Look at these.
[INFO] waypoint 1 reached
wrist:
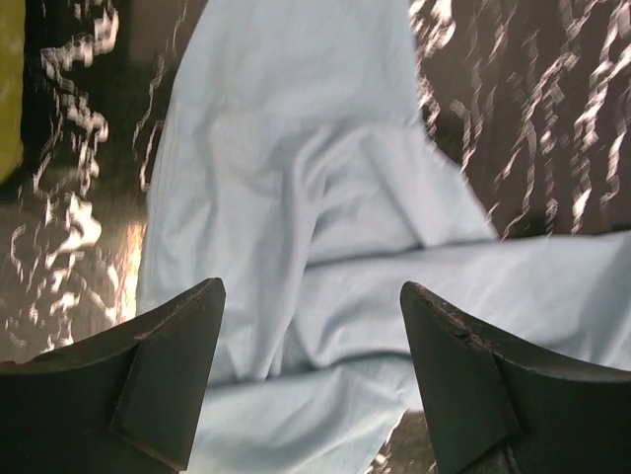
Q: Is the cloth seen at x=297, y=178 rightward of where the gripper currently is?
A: no
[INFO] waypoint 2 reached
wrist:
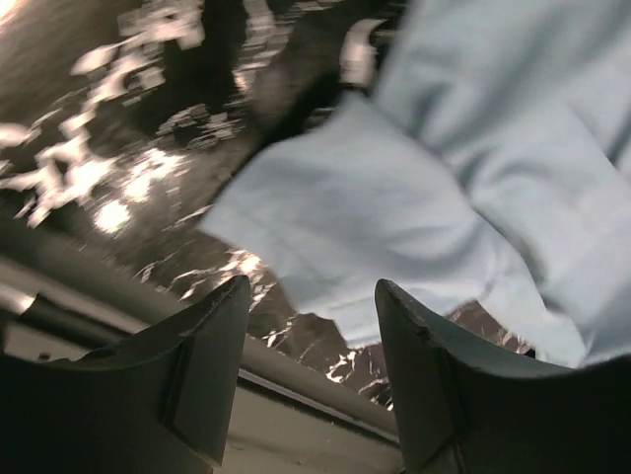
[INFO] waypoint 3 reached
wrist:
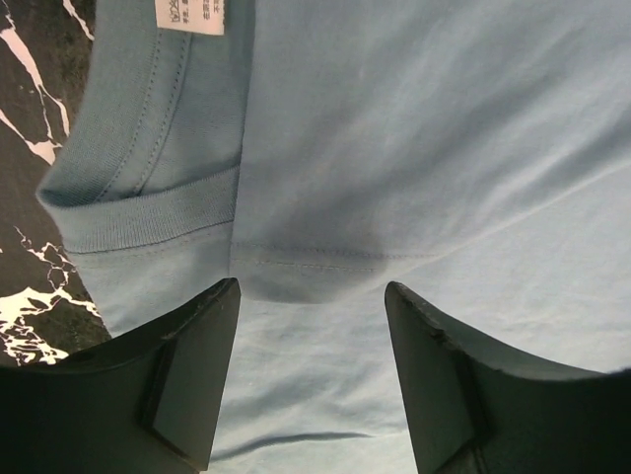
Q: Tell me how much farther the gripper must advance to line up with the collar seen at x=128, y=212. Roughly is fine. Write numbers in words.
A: two centimetres
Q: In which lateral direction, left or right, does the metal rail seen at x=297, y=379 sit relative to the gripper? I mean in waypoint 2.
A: left
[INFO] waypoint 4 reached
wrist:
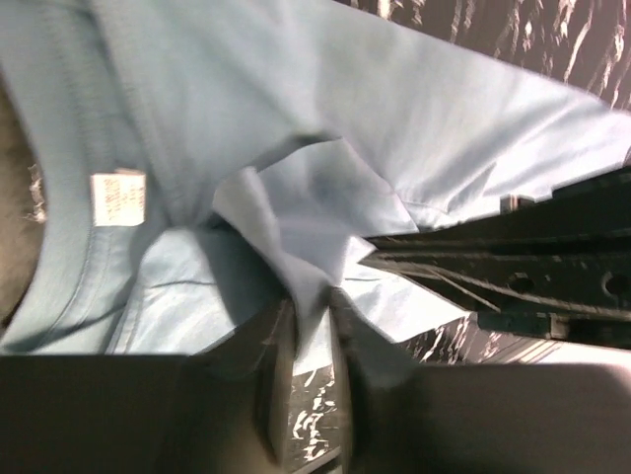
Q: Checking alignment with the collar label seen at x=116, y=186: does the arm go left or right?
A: left
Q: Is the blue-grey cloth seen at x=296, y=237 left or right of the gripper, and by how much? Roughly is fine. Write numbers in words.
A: one centimetre to the left
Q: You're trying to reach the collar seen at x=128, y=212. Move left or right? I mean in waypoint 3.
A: left
